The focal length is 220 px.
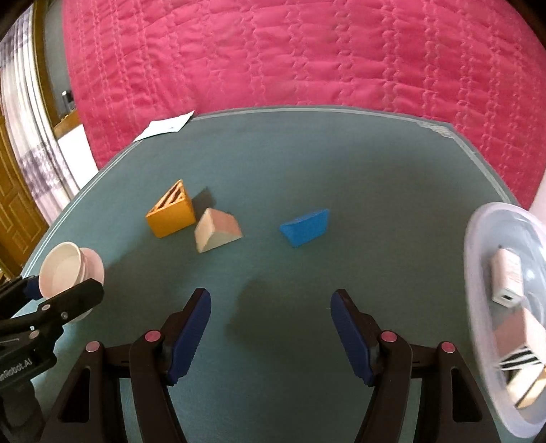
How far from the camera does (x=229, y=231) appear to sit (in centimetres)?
17.9

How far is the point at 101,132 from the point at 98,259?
76.8 centimetres

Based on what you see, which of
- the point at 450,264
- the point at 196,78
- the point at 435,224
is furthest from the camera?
the point at 196,78

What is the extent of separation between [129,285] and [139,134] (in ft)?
1.970

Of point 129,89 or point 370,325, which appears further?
point 129,89

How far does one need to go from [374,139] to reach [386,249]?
0.213 m

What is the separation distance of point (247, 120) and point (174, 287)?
0.350 m

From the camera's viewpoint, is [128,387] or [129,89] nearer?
[128,387]

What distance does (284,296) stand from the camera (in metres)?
0.143

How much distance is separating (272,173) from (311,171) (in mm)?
44

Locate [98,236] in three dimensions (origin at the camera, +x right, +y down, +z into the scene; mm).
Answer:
(-217, 15, 212)

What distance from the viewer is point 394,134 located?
312 millimetres

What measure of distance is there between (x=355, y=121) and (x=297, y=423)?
0.420m

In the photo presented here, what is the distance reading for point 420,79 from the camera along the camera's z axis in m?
0.328

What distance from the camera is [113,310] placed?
140mm

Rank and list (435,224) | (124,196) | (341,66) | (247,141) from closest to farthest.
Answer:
(435,224), (124,196), (247,141), (341,66)

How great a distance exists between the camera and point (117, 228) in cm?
21.6

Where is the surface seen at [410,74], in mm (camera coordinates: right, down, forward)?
(297, -325, 331)

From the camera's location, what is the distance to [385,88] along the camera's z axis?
14.76 inches

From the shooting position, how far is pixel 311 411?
86 millimetres

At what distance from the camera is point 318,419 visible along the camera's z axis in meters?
0.082

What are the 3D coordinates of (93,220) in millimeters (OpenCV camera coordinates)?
(-255, -6, 239)
